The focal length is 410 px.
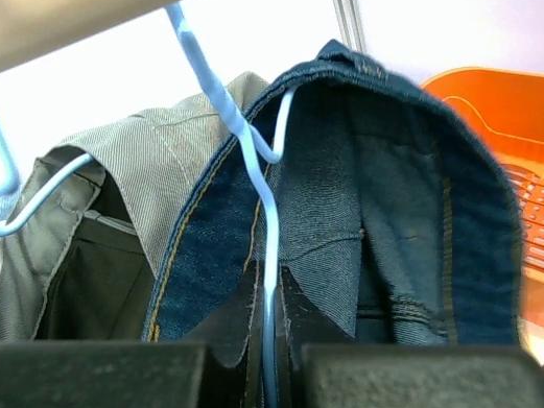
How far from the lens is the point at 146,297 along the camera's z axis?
0.23 m

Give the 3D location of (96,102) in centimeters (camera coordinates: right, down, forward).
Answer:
(-21.3, -12.3, 50.0)

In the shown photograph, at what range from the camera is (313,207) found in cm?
17.5

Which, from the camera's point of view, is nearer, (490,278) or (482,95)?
(490,278)

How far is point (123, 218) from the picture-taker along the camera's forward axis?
0.27m

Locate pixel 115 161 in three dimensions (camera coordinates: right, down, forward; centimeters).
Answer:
(-7.2, -2.0, 19.0)

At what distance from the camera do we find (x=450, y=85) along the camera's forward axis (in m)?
0.60

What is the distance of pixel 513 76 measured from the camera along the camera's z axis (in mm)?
558

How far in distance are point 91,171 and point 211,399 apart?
0.26 m

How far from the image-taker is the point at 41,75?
0.45m

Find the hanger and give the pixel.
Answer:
(259, 176)

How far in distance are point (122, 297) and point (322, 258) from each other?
0.418ft

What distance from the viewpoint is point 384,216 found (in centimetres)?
18.4

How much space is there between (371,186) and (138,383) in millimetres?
163

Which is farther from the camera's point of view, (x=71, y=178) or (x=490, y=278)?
(x=71, y=178)

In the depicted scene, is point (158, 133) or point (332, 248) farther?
point (158, 133)

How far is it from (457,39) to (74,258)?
27.86 inches

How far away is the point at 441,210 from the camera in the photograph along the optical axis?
0.17m
